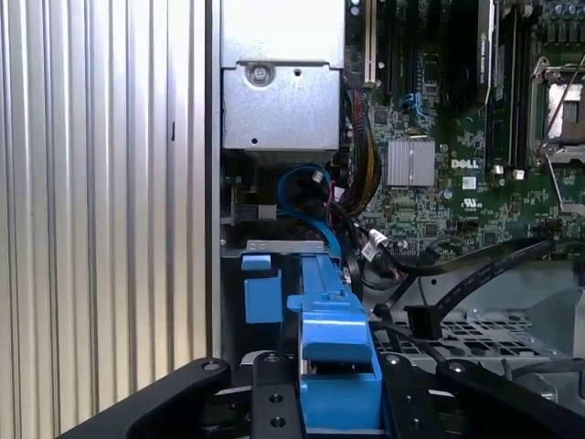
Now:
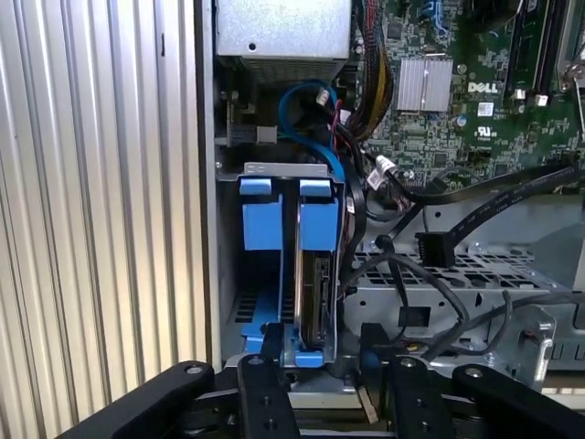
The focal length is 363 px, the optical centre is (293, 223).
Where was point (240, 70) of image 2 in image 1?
[243, 158]
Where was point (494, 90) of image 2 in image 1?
[474, 165]
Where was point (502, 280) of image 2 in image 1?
[501, 347]
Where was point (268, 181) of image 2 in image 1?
[268, 257]
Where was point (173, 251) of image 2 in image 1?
[174, 322]
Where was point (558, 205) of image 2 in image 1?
[549, 270]
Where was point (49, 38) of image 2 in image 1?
[72, 128]
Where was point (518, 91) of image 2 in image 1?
[497, 166]
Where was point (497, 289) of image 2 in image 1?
[497, 357]
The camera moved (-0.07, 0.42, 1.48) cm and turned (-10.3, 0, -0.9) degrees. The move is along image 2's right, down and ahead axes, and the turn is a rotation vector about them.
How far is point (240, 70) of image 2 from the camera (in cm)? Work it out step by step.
In image 1: (243, 158)
Lens distortion: small
Corrected for the turn = (243, 158) rotated by (10.3, 0, 0.9) degrees = (242, 87)
Parallax in y = 87 - 70 = 17 px
Pixels from centre = 87 - 223 = -136 px
Depth = (focal length · move down - pixels from centre · move ahead) / parallax = (363 · 0.42 - (-136) · 1.48) / 17 = (152.46 - (-201.28)) / 17 = 353.74 / 17 = 20.8 cm
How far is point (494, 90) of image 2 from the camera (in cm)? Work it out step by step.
In image 1: (474, 165)
Lens distortion: small
Corrected for the turn = (474, 165) rotated by (10.3, 0, 0.9) degrees = (484, 98)
Parallax in x = 484 - 494 = -10 px
Pixels from centre = 484 - 293 = 191 px
Depth = (focal length · move right - pixels from centre · move ahead) / parallax = (363 · (-0.07) - 191 · 1.48) / (-10) = (-25.41 - 282.68) / (-10) = -308.09 / (-10) = 30.8 cm
